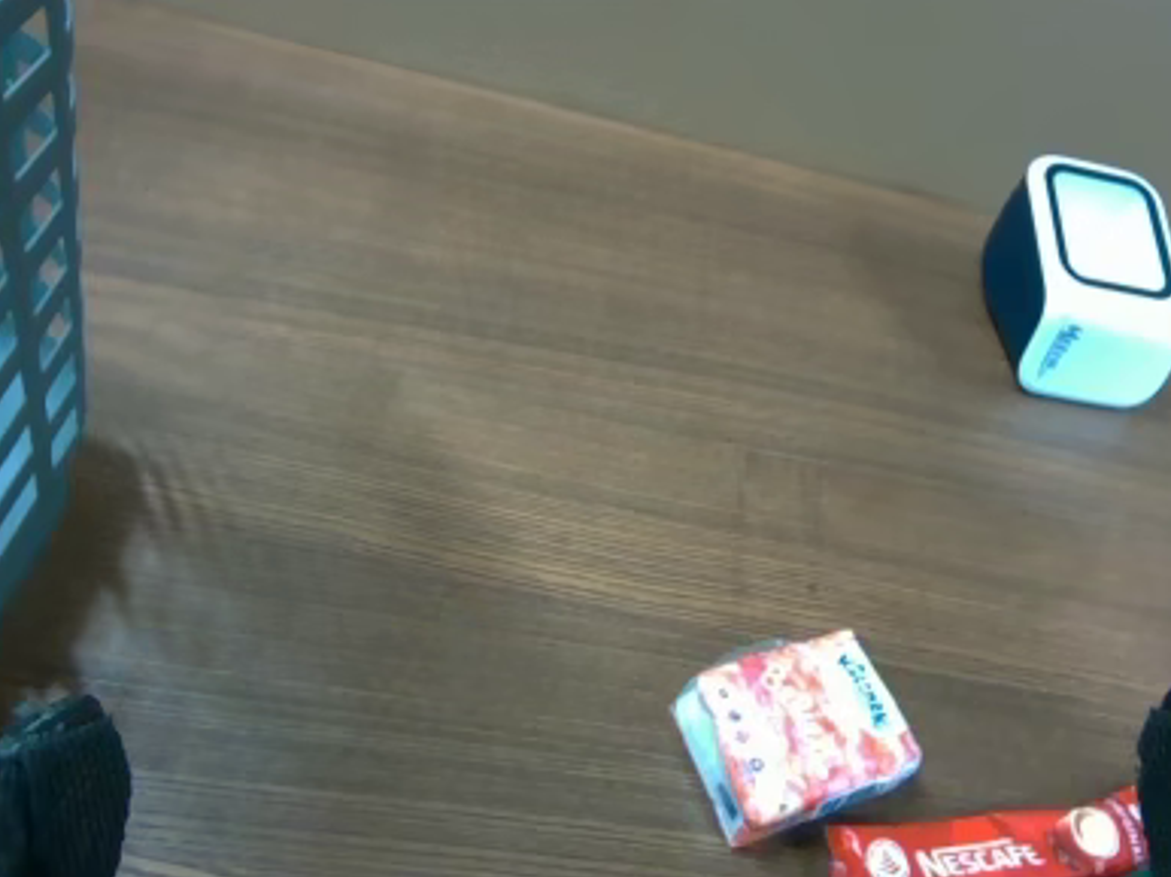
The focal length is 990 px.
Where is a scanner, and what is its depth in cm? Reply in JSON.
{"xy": [1090, 286], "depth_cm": 52.1}
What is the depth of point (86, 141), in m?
0.513
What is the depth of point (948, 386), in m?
0.535
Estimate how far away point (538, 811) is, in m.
0.322
